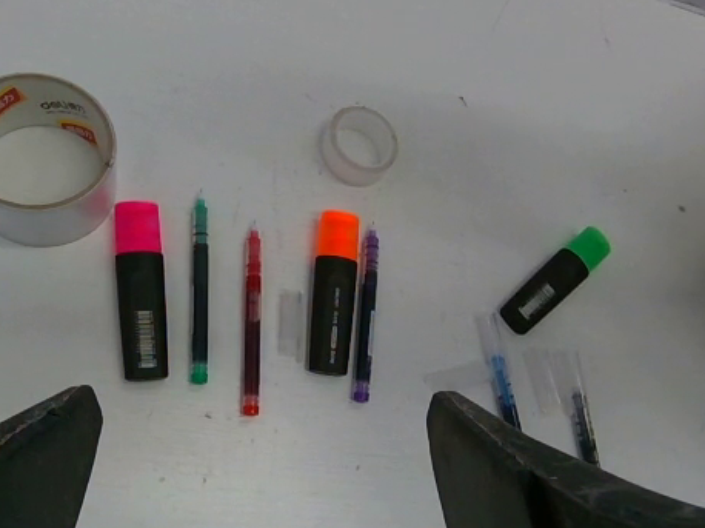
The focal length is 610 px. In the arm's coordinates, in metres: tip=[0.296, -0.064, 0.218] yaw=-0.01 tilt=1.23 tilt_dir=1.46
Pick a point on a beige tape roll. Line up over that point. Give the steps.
Beige tape roll: at (5, 105)
Where the gripper would land: (170, 478)
Offset right in the image ≈ -0.109 m
Offset up in the image ≈ 0.198 m
Image right, in the arm's axes = (cos(yaw), sin(yaw)) = (cos(-0.01), sin(-0.01)) = (1.000, -0.010)
Image up, in the arm's axes = (-sin(yaw), cos(yaw)) = (0.010, 1.000)
Move = offset right × image right + offset up × image up = -0.109 × (1.000, -0.010) + 0.198 × (0.010, 1.000) = (-0.107, 0.199) m
New position = tip + move = (0.296, -0.064) + (-0.107, 0.199) = (0.189, 0.135) m
Distance to move = √((-0.107)² + 0.199²) = 0.226 m
Lined up before the move (within 0.02 m)? 0.226 ≥ 0.02, so no
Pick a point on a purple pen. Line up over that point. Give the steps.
Purple pen: at (371, 243)
Where the gripper would land: (170, 478)
Offset right in the image ≈ 0.119 m
Offset up in the image ≈ 0.153 m
Image right, in the arm's axes = (cos(yaw), sin(yaw)) = (cos(-0.01), sin(-0.01)) = (1.000, -0.010)
Image up, in the arm's axes = (-sin(yaw), cos(yaw)) = (0.010, 1.000)
Move = offset right × image right + offset up × image up = 0.119 × (1.000, -0.010) + 0.153 × (0.010, 1.000) = (0.121, 0.152) m
New position = tip + move = (0.296, -0.064) + (0.121, 0.152) = (0.417, 0.088) m
Distance to move = √(0.121² + 0.152²) = 0.194 m
Lined up before the move (within 0.02 m)? 0.194 ≥ 0.02, so no
